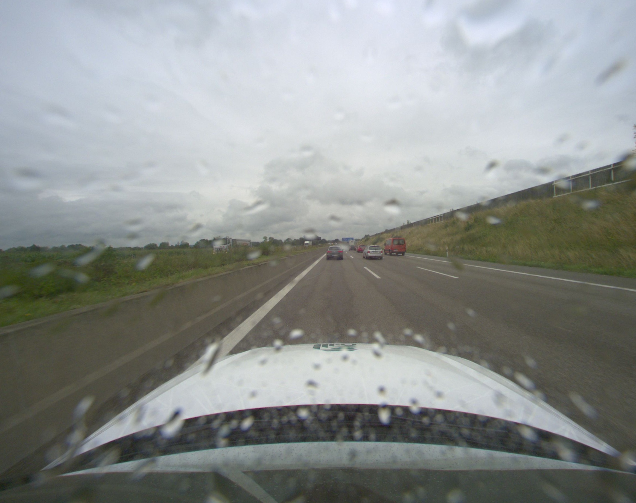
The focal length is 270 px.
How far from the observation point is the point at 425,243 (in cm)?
5025

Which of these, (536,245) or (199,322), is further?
(536,245)

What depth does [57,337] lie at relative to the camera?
247 cm

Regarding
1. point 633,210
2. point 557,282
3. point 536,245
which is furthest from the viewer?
point 536,245

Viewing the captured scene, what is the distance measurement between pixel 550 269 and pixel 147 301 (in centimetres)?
1870

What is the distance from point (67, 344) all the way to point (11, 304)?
4.98 feet

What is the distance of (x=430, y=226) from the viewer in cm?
6459

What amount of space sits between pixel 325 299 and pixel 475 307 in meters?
3.77

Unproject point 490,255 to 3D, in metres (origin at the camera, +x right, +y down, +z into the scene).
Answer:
(17.60, 0.36, 26.16)

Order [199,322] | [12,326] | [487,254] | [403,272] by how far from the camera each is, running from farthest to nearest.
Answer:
[487,254]
[403,272]
[199,322]
[12,326]

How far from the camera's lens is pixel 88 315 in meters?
2.76

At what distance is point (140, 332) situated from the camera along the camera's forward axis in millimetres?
3374

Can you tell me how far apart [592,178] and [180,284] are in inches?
1406

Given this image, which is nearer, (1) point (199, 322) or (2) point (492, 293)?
(1) point (199, 322)

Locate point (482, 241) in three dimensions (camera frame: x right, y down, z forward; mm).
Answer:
(20357, -1222, 31626)

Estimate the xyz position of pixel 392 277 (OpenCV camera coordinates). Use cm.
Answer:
(352, 116, 1224)

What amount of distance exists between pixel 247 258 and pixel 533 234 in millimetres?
26386

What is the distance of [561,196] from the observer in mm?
25748

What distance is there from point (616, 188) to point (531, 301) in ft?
78.6

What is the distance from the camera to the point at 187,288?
4499 millimetres

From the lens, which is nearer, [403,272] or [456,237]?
[403,272]

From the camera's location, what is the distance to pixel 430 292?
837cm

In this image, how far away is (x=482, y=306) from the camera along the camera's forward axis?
6.21m
